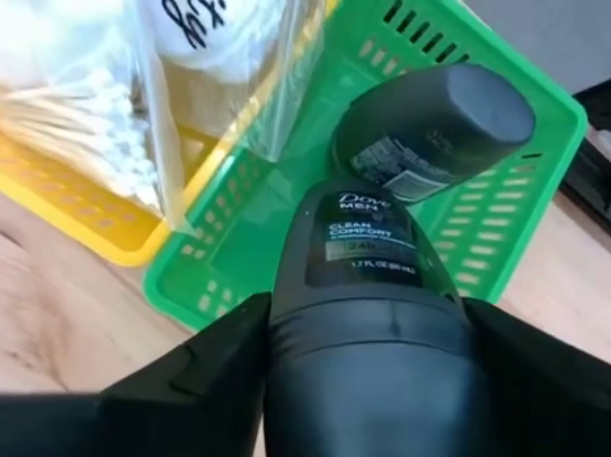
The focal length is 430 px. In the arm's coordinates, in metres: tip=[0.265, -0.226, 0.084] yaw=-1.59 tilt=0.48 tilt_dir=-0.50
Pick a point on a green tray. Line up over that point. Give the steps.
Green tray: pixel (392, 37)
Spot straight below the gripper: (365, 310)
Gap right in the picture ≈ 0.036 m
Gap up in the picture ≈ 0.112 m
Picture right, in the arm's axes = (cos(yaw), sin(yaw)) = (cos(-1.59), sin(-1.59)) = (-0.019, -1.000)
Picture up, in the arm's axes = (-sin(yaw), cos(yaw)) = (1.000, -0.019)
Move = gap right × picture right + gap up × picture up = 0.036 × (-0.019, -1.000) + 0.112 × (1.000, -0.019) = (0.111, -0.038) m
New position = tip + move = (0.265, -0.226) + (0.111, -0.038) = (0.376, -0.264) m
Distance to move = √(0.111² + (-0.038)²) = 0.117 m
Lined up before the move (within 0.02 m)? 0.117 ≥ 0.02, so no
